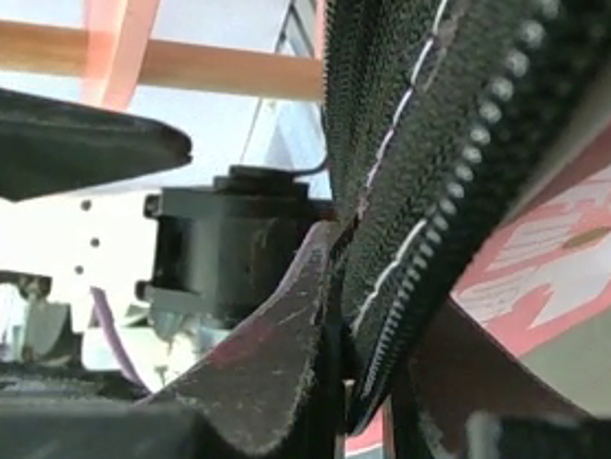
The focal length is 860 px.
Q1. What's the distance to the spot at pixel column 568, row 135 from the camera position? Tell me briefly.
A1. Depth: 0.062 metres.

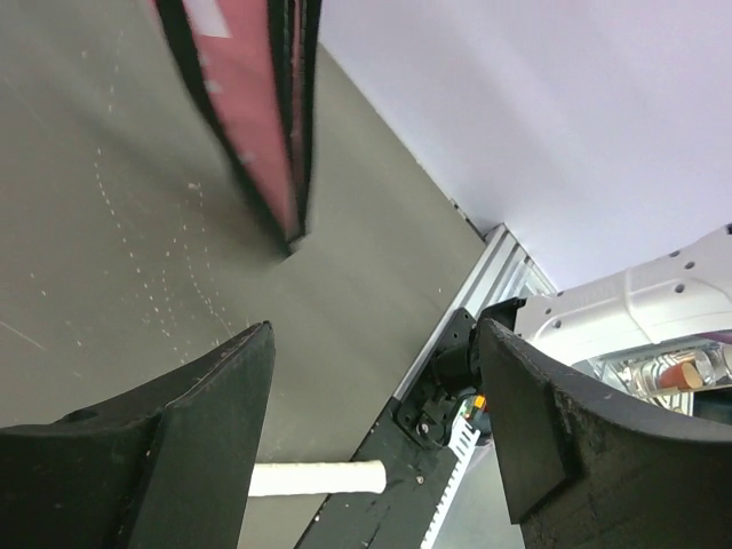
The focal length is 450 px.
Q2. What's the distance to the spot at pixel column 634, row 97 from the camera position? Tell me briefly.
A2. Depth: 0.552 metres.

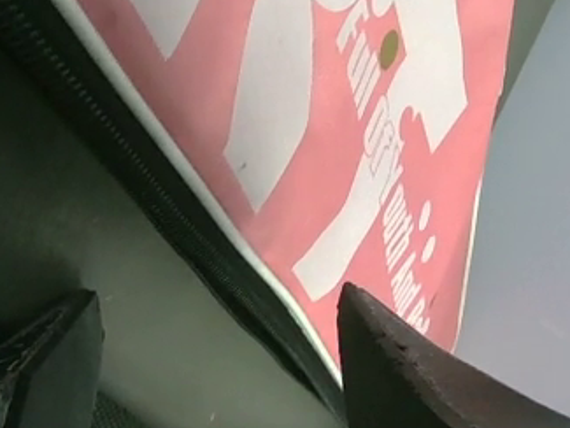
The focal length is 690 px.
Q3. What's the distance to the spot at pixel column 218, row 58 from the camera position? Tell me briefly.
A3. Depth: 0.130 metres.

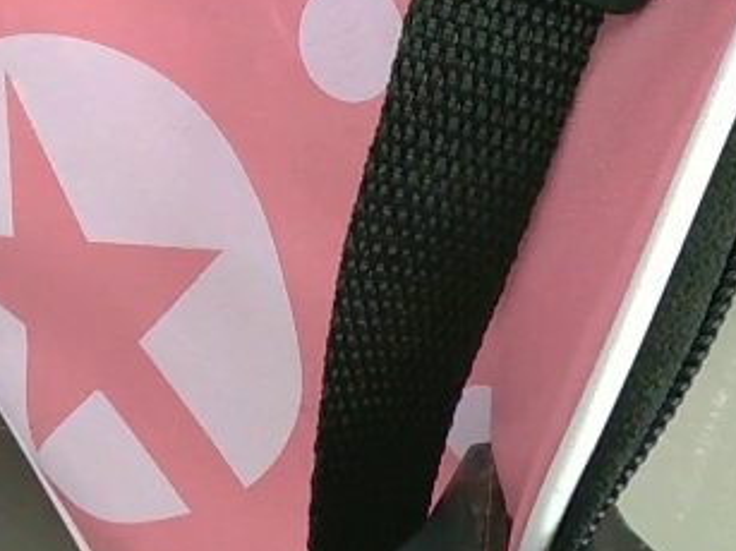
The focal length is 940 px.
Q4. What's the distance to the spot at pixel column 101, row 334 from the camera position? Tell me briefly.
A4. Depth: 0.217 metres.

